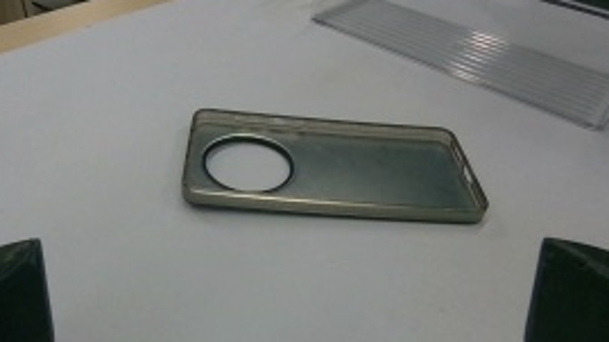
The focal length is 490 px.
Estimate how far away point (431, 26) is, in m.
0.411
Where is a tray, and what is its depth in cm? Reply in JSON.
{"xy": [370, 168], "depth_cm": 29.6}
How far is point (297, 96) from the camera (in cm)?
35.4
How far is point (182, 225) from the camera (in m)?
0.254
